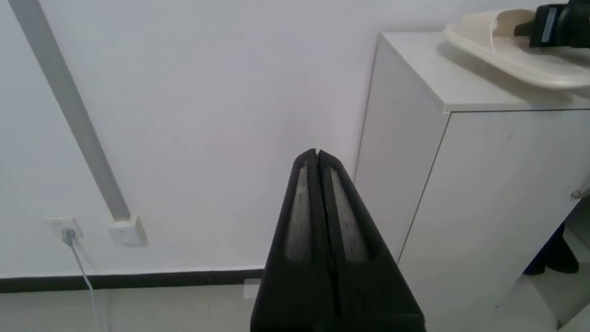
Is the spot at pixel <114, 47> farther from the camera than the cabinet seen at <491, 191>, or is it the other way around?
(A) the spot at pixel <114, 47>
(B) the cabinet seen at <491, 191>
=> A
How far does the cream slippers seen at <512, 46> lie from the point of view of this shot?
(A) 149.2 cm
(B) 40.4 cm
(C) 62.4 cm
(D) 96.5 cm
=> B
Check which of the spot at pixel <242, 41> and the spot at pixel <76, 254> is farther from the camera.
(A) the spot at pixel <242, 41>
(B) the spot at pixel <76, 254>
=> B
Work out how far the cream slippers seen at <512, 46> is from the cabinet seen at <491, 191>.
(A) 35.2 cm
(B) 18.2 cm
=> B
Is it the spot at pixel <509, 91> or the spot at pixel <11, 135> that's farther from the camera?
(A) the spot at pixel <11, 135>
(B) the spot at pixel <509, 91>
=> A
